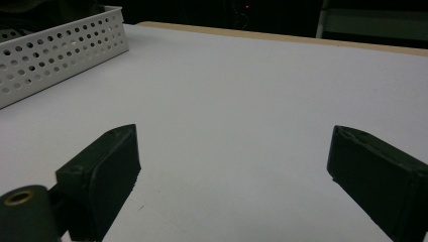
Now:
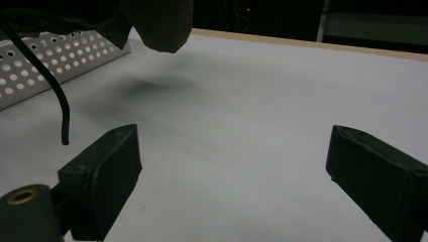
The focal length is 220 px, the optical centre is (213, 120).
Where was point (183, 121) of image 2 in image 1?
[182, 119]
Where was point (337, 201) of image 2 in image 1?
[338, 199]
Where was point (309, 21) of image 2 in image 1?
[308, 18]
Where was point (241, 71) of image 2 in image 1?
[241, 68]
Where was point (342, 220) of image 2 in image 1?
[344, 218]
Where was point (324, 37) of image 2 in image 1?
[324, 33]
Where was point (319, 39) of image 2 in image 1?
[319, 35]
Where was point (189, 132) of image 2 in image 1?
[188, 131]
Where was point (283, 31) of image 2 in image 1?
[282, 28]
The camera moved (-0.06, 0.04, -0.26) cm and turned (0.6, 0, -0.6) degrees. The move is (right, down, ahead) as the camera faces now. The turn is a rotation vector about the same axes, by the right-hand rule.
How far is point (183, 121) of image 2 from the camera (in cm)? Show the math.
Match in image 1: (182, 119)
Lens distortion: small
Corrected for the turn = (182, 119) rotated by (-0.6, 0, 0.6) degrees = (182, 121)
Shift in x = 182 − 183 = -1 px, too small to triangulate
Estimated depth ≈ 26.6 cm
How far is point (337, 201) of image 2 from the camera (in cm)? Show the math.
Match in image 1: (338, 199)
Lens distortion: small
Corrected for the turn = (338, 199) rotated by (-0.6, 0, 0.6) degrees = (338, 203)
Shift in y = 203 − 201 = 2 px, too small to triangulate
Estimated depth ≈ 17.0 cm
